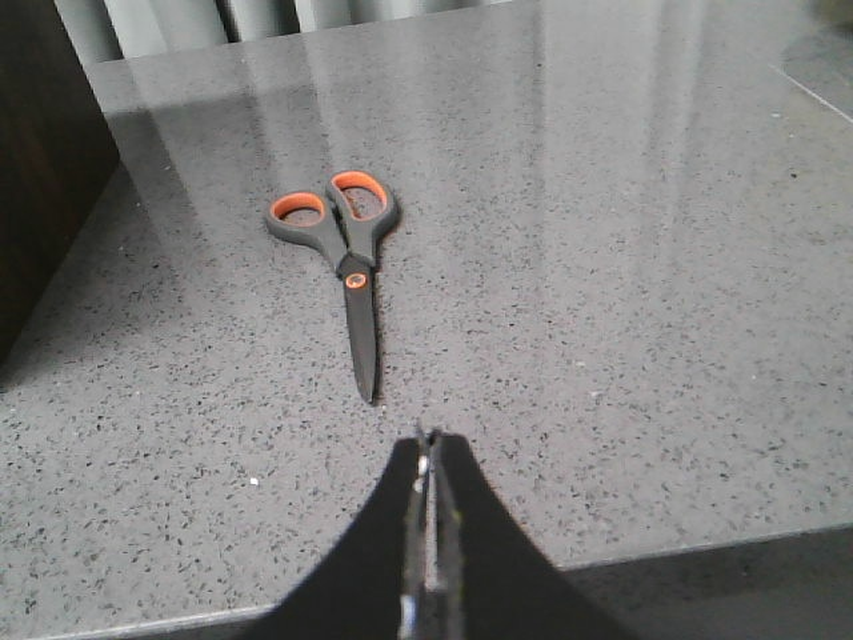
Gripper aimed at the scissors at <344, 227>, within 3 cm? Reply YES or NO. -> NO.
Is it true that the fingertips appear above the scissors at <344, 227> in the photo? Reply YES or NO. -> NO.
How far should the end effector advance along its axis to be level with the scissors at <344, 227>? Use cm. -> 28.5 cm.
